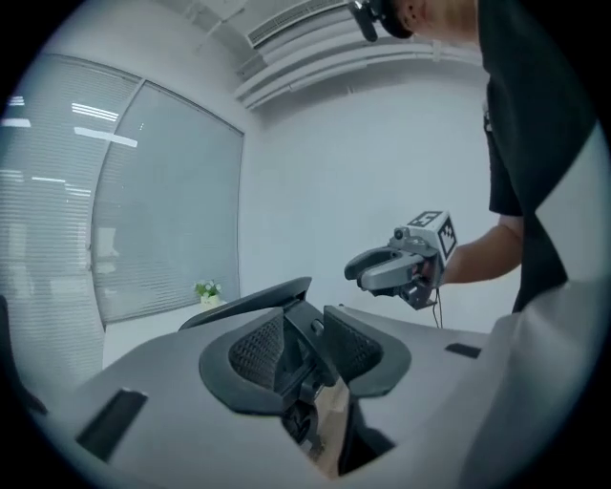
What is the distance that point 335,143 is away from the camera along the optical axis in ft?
3.669

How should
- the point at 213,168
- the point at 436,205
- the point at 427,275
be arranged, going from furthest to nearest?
the point at 213,168
the point at 436,205
the point at 427,275

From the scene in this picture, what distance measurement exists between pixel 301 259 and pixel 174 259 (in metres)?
0.971

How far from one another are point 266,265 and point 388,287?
131.0 centimetres

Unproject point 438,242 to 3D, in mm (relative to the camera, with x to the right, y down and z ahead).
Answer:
(199, -1, 172)

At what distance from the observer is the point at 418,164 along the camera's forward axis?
83.5cm

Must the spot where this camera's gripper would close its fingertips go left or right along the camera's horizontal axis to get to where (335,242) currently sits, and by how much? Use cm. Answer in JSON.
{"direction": "right", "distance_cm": 22.0}

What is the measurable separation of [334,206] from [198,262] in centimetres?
114.8

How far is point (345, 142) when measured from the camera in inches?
42.62

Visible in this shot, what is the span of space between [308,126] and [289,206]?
34.68 inches

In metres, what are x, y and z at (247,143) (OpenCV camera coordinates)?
(-0.634, -1.074, 1.310)

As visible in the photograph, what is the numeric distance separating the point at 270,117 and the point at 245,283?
200.4 centimetres

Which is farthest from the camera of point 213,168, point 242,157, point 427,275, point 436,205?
point 242,157

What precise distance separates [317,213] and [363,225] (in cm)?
38.4

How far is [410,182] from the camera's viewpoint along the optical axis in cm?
87.0

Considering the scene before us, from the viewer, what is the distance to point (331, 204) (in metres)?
1.130

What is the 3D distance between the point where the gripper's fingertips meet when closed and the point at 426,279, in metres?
0.195

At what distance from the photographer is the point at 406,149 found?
2.849 ft

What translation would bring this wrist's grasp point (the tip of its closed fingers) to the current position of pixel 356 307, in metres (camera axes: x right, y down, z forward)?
(0.381, 0.445, 0.922)

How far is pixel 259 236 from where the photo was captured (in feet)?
4.666

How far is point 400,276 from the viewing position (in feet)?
0.563

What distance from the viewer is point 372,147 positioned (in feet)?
3.226

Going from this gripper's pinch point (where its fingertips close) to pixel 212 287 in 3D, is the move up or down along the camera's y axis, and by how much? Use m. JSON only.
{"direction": "down", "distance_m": 0.262}

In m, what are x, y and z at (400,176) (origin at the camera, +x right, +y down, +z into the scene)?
(0.697, -0.497, 0.902)

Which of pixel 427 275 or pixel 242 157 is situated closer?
pixel 427 275

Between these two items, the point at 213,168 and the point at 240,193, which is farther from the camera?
the point at 240,193
